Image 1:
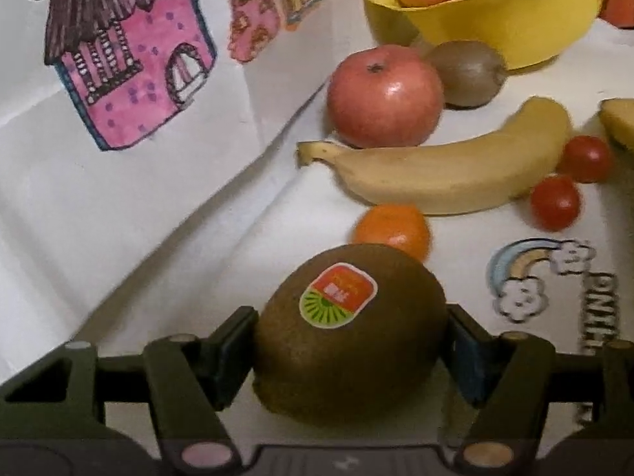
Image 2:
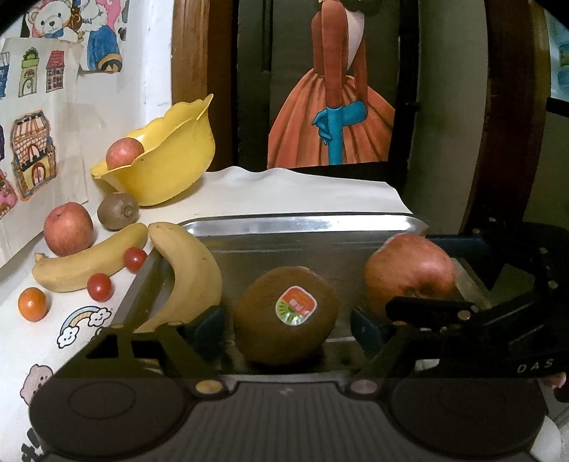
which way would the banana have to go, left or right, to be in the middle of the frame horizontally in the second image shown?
right
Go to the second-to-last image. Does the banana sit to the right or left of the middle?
right
